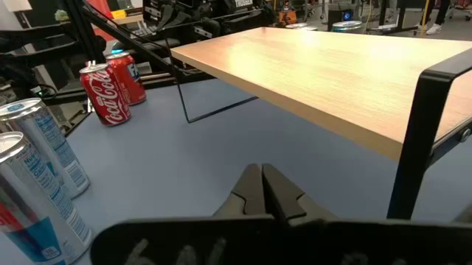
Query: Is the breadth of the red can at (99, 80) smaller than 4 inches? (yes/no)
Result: Yes
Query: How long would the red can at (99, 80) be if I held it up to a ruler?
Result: 5.3 inches
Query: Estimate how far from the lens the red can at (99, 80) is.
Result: 19.2 inches
